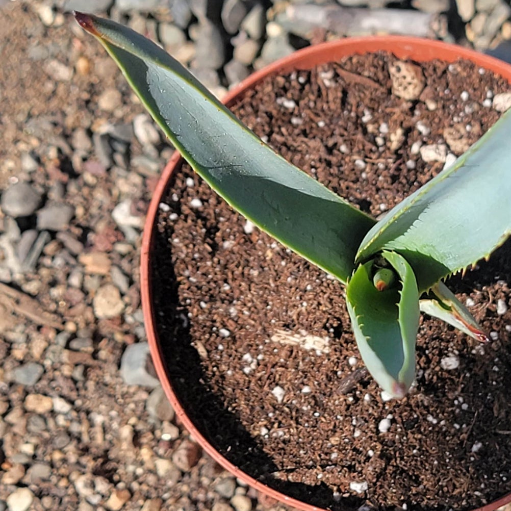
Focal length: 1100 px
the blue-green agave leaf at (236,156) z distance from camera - 196 millimetres
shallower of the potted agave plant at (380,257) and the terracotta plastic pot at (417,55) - the potted agave plant
